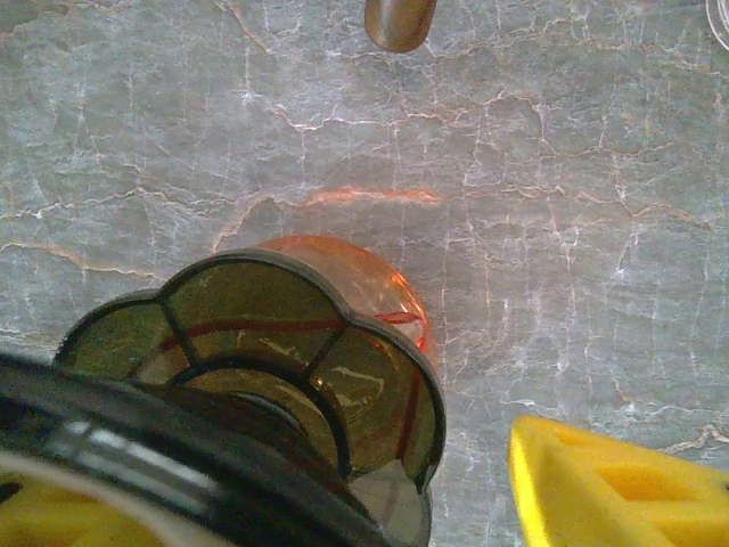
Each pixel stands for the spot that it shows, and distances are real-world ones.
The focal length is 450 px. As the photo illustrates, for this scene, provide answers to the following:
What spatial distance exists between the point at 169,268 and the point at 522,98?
0.542 feet

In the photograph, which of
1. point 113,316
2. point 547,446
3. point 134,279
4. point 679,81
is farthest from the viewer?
point 134,279

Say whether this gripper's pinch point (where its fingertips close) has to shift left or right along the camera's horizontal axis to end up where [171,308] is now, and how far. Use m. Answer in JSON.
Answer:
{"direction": "left", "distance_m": 0.044}

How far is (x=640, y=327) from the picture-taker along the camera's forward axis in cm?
18.6

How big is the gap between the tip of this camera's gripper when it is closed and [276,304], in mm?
35

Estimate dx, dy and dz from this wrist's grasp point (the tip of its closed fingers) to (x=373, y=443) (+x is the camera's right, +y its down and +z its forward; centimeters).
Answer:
(0.1, 0.5, 0.9)

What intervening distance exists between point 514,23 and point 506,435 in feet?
0.563

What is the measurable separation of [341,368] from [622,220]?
0.143m

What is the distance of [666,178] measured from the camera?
0.582ft

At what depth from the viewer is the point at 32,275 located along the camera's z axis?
0.201 m

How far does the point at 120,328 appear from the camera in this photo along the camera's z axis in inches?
3.95

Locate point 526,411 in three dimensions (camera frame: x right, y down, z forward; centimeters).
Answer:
(6.9, 6.2, 19.3)

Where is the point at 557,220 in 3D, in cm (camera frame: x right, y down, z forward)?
(7.7, -2.0, 18.2)

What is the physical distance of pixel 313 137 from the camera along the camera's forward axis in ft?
0.606

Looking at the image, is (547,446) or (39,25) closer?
(547,446)

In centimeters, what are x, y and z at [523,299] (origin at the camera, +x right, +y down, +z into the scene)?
(6.5, 1.2, 18.7)

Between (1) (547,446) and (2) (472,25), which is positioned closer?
(1) (547,446)

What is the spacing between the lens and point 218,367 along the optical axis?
3.92 inches

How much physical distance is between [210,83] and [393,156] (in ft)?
0.271

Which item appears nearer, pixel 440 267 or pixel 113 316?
pixel 113 316

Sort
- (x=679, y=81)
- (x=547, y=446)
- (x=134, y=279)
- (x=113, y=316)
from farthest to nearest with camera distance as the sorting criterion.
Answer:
(x=134, y=279), (x=679, y=81), (x=113, y=316), (x=547, y=446)

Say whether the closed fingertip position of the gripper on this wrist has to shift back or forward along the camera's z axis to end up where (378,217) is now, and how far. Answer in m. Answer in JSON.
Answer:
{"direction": "forward", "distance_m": 0.094}

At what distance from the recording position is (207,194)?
191 mm

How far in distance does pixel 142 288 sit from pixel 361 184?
10.8 cm

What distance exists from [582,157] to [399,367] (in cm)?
13.0

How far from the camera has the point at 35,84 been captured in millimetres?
190

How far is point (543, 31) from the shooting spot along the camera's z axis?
0.174 meters
